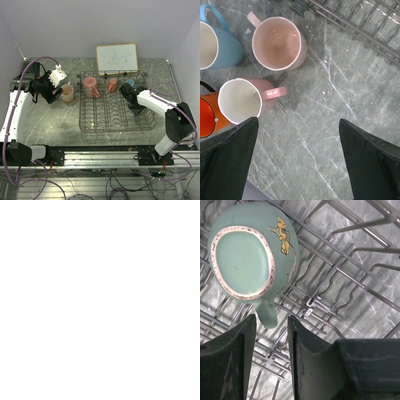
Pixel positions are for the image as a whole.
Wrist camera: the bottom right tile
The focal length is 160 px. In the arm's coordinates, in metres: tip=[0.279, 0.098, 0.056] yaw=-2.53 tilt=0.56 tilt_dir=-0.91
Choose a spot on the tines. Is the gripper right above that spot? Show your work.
Tines: pixel (367, 249)
Spot straight below the gripper: (274, 317)
Error right in the image: about 0.084 m
Error up in the image: about 0.059 m
Image right, in the arm's axes = (cos(yaw), sin(yaw)) = (cos(-2.53), sin(-2.53)) = (-0.819, -0.574)
Image up, in the arm's axes = (-sin(yaw), cos(yaw)) = (0.574, -0.819)
Move = error right * image right + error up * image up = 0.084 * (-0.819, -0.574) + 0.059 * (0.574, -0.819) = (-0.035, -0.097) m
Goal = tip + move = (0.279, 0.098) + (-0.035, -0.097) = (0.244, 0.001) m
Distance to move = sqrt((-0.035)^2 + (-0.097)^2) = 0.103 m
Lined up (within 0.02 m)? 0.103 >= 0.02, so no
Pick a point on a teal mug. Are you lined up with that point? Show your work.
Teal mug: pixel (251, 256)
Spot straight below the gripper: (274, 317)
Error right in the image: about -0.013 m
Error up in the image: about 0.055 m
Image right, in the arm's axes = (cos(yaw), sin(yaw)) = (cos(-2.53), sin(-2.53)) = (-0.819, -0.574)
Image up, in the arm's axes = (-sin(yaw), cos(yaw)) = (0.574, -0.819)
Move = error right * image right + error up * image up = -0.013 * (-0.819, -0.574) + 0.055 * (0.574, -0.819) = (0.042, -0.038) m
Goal = tip + move = (0.279, 0.098) + (0.042, -0.038) = (0.321, 0.060) m
Distance to move = sqrt(0.042^2 + (-0.038)^2) = 0.057 m
Lined up (within 0.02 m)? 0.057 >= 0.02, so no
